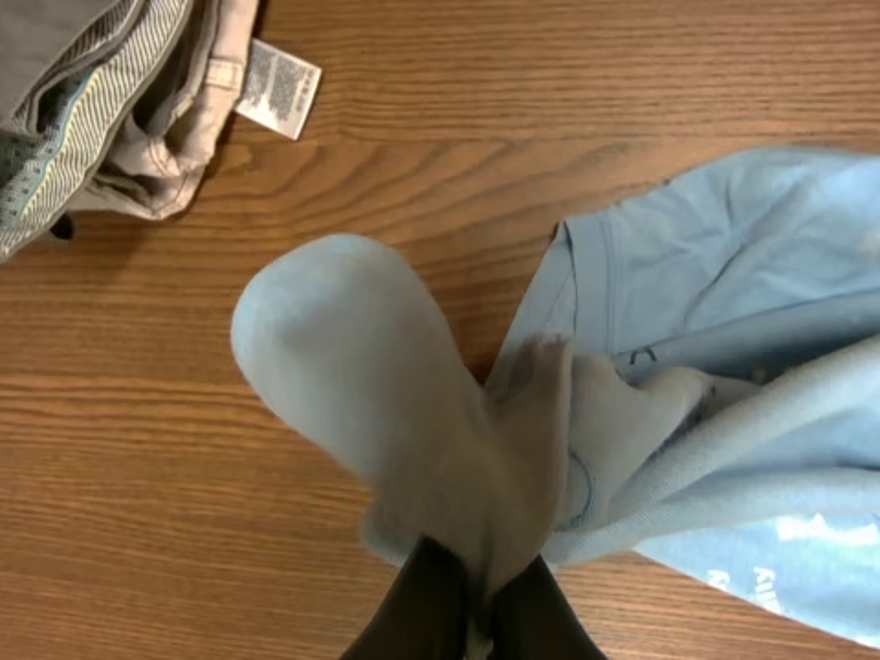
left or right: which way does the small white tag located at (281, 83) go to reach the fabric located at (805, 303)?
right
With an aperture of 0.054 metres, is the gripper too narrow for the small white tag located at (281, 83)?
no
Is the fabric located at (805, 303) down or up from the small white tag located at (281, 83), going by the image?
down
